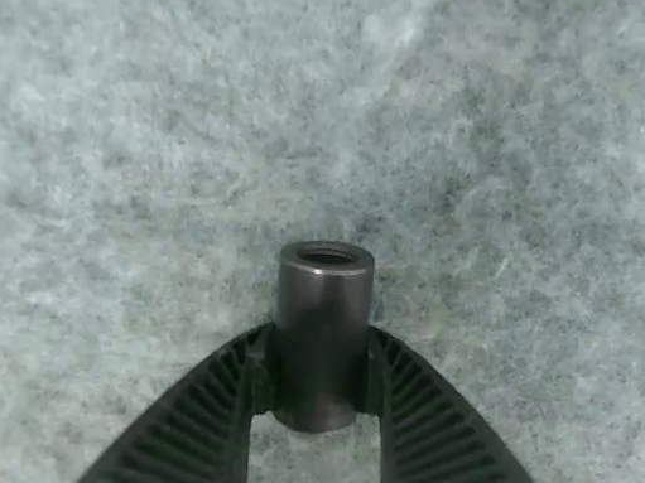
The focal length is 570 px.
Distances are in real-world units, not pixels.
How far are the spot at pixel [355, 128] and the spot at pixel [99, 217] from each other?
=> 6.1 cm
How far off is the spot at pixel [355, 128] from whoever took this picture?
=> 13.0 cm
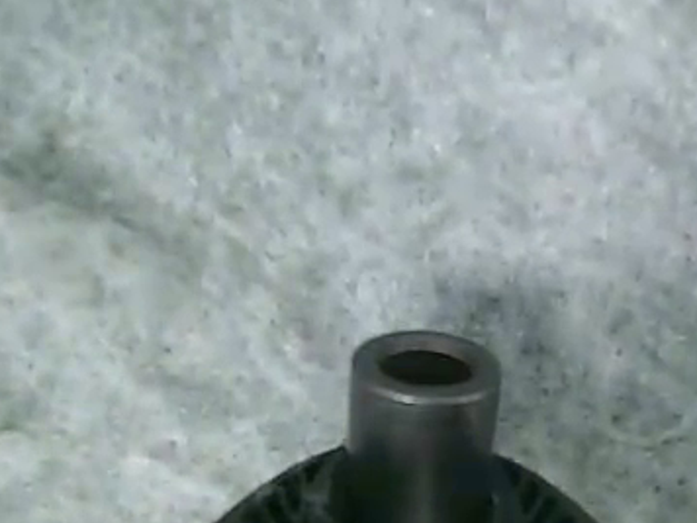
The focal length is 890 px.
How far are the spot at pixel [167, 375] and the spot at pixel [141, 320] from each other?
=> 0.9 cm
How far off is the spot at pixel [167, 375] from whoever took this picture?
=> 13.2 cm
